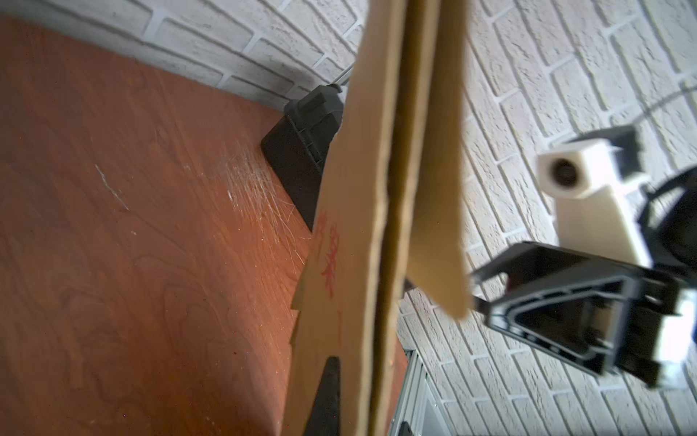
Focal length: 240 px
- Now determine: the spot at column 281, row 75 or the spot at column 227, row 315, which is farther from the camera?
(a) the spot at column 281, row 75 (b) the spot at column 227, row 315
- a
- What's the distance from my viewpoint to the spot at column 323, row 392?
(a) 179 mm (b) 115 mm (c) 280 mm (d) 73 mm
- d
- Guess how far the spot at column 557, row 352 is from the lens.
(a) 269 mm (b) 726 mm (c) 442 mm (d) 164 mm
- d
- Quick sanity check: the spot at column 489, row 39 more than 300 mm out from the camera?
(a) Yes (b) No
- a
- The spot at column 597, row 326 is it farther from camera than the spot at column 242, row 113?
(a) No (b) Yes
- a
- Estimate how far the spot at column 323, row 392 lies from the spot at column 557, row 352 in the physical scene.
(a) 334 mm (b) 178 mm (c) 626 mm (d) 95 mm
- b
